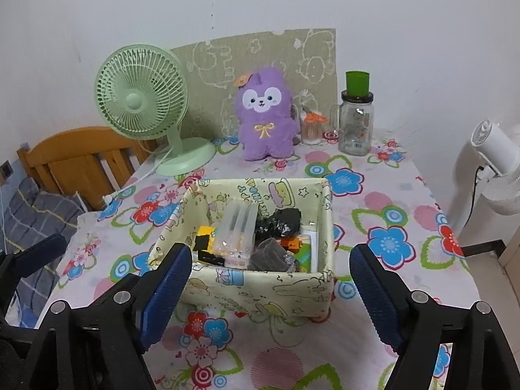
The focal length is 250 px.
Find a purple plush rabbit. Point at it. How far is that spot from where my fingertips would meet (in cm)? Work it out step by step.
Where the fingertips would meet: at (272, 249), depth: about 12.9 cm
Purple plush rabbit: at (268, 129), depth: about 53.4 cm
Forward = object depth - fingertip depth = 53.4 - 12.9 = 40.5 cm
Right of the fingertips: about -0.4 cm
Down from the fingertips: about -15.3 cm
Total distance = sqrt(forward^2 + right^2 + down^2) = sqrt(40.5^2 + (-0.4)^2 + (-15.3)^2) = 43.3 cm
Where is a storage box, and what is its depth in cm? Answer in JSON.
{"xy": [303, 294], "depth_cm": 22.0}
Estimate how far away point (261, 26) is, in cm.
51.2
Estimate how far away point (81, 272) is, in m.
0.33
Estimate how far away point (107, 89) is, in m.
0.40
